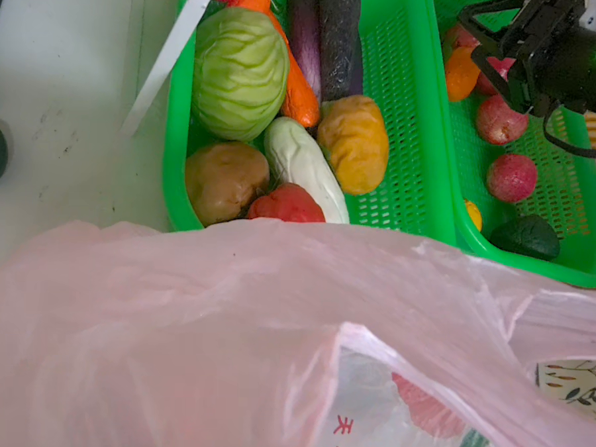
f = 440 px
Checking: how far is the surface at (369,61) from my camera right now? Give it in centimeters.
Roughly 52.1 cm
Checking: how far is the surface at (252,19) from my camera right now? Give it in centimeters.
Roughly 34.4 cm
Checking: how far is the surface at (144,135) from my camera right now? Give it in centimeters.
Roughly 37.2 cm
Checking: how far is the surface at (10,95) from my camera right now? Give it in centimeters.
Roughly 31.3 cm
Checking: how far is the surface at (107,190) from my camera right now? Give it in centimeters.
Roughly 33.8 cm
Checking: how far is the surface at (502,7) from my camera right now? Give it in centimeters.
Roughly 48.1 cm
